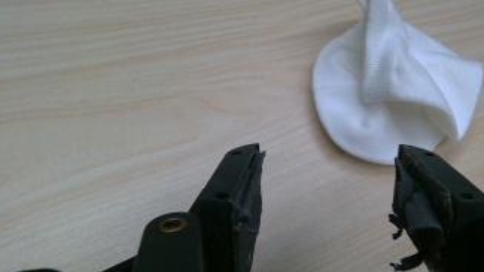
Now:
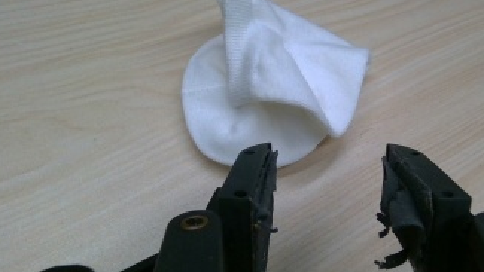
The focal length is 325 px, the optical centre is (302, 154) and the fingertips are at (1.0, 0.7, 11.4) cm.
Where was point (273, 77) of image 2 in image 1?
[413, 80]
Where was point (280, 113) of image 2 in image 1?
[402, 114]
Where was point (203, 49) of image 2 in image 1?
[329, 49]
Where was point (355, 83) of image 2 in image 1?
[473, 93]
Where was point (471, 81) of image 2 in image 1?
out of view
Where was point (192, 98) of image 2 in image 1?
[324, 92]
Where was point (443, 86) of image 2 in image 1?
out of view
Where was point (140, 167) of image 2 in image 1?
[277, 150]
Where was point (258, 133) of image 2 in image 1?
[385, 129]
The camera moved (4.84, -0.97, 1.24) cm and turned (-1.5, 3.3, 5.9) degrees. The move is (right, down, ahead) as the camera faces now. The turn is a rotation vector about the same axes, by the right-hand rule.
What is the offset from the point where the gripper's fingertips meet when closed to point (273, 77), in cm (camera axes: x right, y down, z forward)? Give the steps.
In image 1: (413, 80)
Lens distortion: small
Without the rotation = (413, 80) rotated by (1.5, -3.3, -5.9) degrees = (385, 62)
Shift in x = 385 - 273 = 112 px
Pixels from centre = 385 - 302 = 83 px
Depth = (focal length · move right - pixels from centre · move ahead) / shift = (325 · 4.84 - 83 · 1.24) / 112 = (1573 - 102.92) / 112 = 1470.08 / 112 = 13.1 cm
Right of the camera = (x - centre x) · depth / focal length = (273 - 302) · 13.1 / 325 = -1.2 cm
Down from the camera = (y - centre y) · depth / focal length = (77 - 154) · 13.1 / 325 = -3.1 cm
From the fingertips = (right, down, depth) - fingertips = (-1.2, -3.1, 13.1) - (1.0, 0.7, 11.4) = (-2.2, -3.8, 1.7) cm
Would closing now pinch that exact spot? no
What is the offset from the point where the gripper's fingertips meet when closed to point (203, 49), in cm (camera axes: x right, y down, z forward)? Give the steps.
In image 1: (329, 49)
Lens distortion: small
Without the rotation = (329, 49) rotated by (1.5, -3.3, -5.9) degrees = (299, 38)
Shift in x = 299 - 203 = 96 px
Pixels from centre = 299 - 302 = -3 px
Depth = (focal length · move right - pixels from centre · move ahead) / shift = (325 · 4.84 - (-3) · 1.24) / 96 = (1573 - (-3.72)) / 96 = 1576.72 / 96 = 16.4 cm
Right of the camera = (x - centre x) · depth / focal length = (203 - 302) · 16.4 / 325 = -5.0 cm
Down from the camera = (y - centre y) · depth / focal length = (49 - 154) · 16.4 / 325 = -5.3 cm
From the fingertips = (right, down, depth) - fingertips = (-5.0, -5.3, 16.4) - (1.0, 0.7, 11.4) = (-6.0, -6.0, 5.0) cm
Would closing now pinch that exact spot? no
